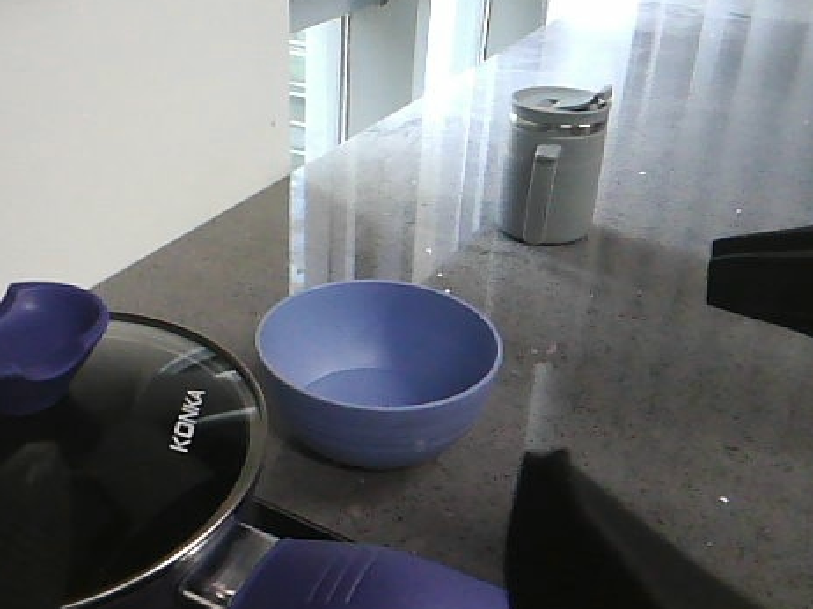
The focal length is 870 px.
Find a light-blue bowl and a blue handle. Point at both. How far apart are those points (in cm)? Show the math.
Light-blue bowl: pixel (377, 366), depth ~ 59.0 cm
Blue handle: pixel (312, 588), depth ~ 25.5 cm
Difference in the image plane ~ 5.7 cm
Depth difference = 59.0 - 25.5 = 33.5 cm
Straight-line distance = sqrt(difference in the image plane**2 + depth difference**2) = sqrt(5.7**2 + 33.5**2) = 34.0 cm
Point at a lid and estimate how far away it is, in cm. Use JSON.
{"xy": [159, 425], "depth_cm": 30.3}
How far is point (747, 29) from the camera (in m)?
1.558
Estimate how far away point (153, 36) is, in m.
0.686
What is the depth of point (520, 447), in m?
0.535
